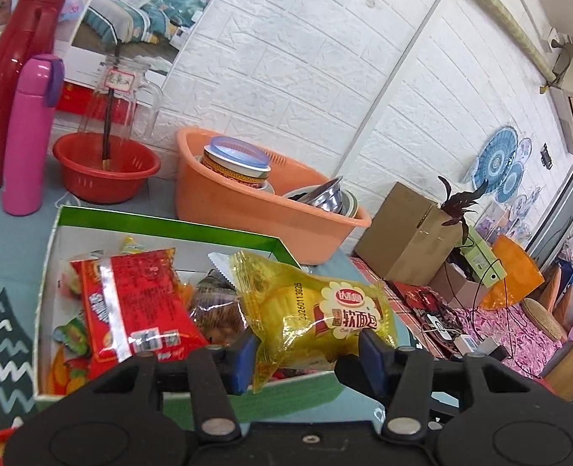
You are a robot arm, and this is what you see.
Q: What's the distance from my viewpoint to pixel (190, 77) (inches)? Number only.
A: 19.5
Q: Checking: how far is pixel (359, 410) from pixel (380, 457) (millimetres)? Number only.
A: 298
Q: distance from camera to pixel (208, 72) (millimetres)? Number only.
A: 504
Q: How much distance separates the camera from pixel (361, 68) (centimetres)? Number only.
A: 60.9
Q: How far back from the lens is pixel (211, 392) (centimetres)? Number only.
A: 7.0
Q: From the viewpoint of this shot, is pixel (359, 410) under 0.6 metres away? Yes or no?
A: yes
